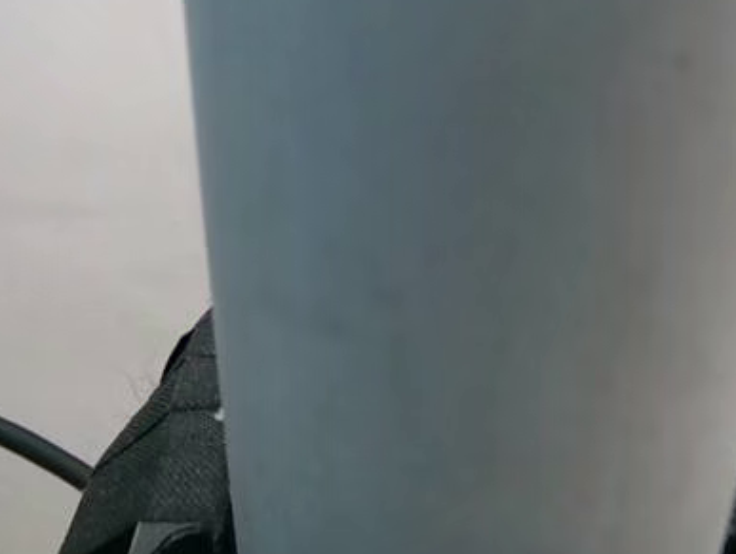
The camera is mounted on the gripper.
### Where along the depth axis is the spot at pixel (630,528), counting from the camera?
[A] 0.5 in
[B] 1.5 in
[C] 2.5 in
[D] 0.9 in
[C] 2.5 in

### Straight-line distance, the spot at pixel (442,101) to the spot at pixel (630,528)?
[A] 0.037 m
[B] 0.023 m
[A] 0.037 m

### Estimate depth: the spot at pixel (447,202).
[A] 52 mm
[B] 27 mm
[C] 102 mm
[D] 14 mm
[A] 52 mm

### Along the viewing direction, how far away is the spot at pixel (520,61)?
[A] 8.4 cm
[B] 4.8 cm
[B] 4.8 cm

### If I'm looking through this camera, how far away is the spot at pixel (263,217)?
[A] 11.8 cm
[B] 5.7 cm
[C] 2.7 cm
[B] 5.7 cm

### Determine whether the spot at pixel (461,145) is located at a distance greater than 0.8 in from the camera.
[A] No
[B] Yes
[B] Yes

